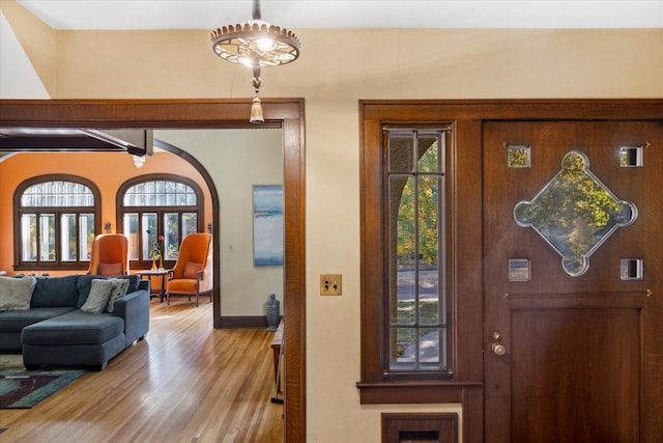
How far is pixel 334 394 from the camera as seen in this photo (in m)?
2.13

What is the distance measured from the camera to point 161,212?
8.32 metres

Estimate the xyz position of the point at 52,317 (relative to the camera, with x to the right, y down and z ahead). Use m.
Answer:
(-3.19, 1.10, 4.61)

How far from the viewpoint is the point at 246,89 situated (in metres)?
2.15

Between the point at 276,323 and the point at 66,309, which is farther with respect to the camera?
the point at 276,323

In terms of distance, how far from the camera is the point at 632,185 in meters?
2.14

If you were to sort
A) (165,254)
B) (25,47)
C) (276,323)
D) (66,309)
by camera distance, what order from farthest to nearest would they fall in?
1. (165,254)
2. (276,323)
3. (66,309)
4. (25,47)

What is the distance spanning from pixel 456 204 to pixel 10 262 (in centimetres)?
963

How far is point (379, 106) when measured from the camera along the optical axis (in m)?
2.12

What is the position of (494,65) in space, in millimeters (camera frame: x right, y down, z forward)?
(863, -822, 2137)

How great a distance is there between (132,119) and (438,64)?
165 centimetres

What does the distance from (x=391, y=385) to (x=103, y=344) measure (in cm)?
344

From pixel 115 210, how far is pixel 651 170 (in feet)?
28.3

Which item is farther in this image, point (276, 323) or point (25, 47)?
point (276, 323)

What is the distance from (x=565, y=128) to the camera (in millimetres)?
2145

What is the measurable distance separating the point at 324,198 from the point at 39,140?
367cm

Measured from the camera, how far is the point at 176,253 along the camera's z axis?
8.34 m

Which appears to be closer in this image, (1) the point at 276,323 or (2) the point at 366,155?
(2) the point at 366,155

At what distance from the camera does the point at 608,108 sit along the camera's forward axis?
2121 millimetres

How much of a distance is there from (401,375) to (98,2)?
2.36 meters

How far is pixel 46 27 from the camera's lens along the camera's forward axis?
207 cm

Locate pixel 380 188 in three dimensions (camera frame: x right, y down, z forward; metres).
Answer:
(0.26, -0.17, 2.12)

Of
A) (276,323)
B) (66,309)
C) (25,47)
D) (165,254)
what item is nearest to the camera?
(25,47)
